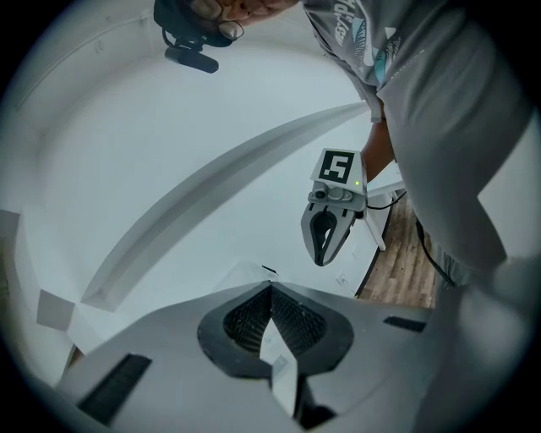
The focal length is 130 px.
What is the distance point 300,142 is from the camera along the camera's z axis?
3.040ft

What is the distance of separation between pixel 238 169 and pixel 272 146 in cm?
31.1

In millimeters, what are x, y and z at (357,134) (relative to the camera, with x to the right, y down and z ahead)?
(1038, -988, 1184)

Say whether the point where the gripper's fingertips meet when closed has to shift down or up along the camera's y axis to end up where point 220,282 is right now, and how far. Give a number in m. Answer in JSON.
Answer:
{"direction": "down", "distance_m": 0.284}

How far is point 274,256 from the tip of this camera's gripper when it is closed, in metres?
0.65

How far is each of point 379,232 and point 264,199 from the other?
1.33 m

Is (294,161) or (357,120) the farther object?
(357,120)

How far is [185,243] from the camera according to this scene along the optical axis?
1.824 feet

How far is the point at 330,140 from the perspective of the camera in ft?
3.48

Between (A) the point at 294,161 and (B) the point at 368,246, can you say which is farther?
(B) the point at 368,246

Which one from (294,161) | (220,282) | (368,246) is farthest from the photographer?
(368,246)

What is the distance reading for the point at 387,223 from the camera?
111.8 centimetres

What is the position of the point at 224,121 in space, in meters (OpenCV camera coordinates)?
(-0.236, -0.496, 0.543)

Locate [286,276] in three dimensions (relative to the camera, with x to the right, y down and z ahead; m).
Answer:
(0.097, 0.368, 0.748)

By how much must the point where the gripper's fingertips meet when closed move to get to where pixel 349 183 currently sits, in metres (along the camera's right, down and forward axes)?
(0.119, -0.108, 0.073)

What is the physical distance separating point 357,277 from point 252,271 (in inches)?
40.26

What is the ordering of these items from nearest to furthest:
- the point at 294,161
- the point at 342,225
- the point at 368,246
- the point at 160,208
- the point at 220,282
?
the point at 342,225 < the point at 160,208 < the point at 220,282 < the point at 294,161 < the point at 368,246

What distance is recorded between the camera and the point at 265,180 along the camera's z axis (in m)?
0.76

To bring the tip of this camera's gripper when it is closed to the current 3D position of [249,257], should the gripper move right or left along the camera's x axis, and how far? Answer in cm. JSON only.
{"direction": "left", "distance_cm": 12.1}

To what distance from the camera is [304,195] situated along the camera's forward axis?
865mm

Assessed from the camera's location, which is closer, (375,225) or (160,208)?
(160,208)

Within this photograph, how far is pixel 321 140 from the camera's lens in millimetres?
1031

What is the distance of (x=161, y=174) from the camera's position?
410 millimetres

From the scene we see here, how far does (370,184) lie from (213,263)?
118.4cm

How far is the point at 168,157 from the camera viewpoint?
42.4cm

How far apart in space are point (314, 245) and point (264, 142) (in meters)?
0.77

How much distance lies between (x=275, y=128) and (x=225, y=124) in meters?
0.30
